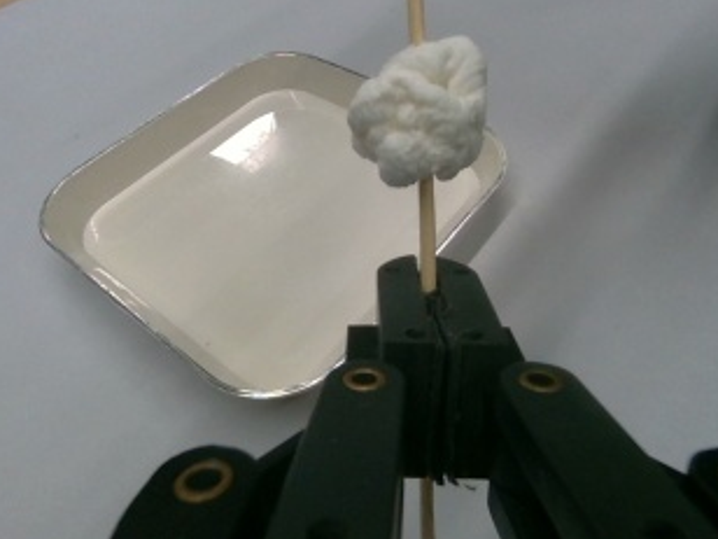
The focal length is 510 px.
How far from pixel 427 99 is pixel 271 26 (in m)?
0.265

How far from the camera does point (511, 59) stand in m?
0.274

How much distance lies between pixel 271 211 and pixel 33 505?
0.129m

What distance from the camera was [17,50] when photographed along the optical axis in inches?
12.54

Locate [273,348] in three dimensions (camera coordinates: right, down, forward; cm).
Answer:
(-2.9, 2.7, 17.5)

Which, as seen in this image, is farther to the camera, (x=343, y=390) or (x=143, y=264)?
(x=143, y=264)

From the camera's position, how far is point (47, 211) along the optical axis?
201mm

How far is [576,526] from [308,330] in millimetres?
135

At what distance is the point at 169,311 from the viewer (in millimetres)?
187

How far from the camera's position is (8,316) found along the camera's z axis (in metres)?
0.194

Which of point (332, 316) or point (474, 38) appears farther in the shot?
point (474, 38)

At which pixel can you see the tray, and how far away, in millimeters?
(64,206), 208 millimeters

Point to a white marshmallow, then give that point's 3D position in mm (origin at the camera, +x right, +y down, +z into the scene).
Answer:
(418, 110), at (10, -28, 88)

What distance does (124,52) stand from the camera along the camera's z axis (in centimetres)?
30.7

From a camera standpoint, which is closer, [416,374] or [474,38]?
[416,374]

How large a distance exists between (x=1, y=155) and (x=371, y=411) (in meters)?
0.272

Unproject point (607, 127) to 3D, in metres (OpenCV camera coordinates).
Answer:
(0.117, -0.067, 0.234)

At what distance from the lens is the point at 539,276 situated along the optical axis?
18.6 centimetres

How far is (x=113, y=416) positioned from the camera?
0.545 ft

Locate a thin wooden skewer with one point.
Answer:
[425,232]
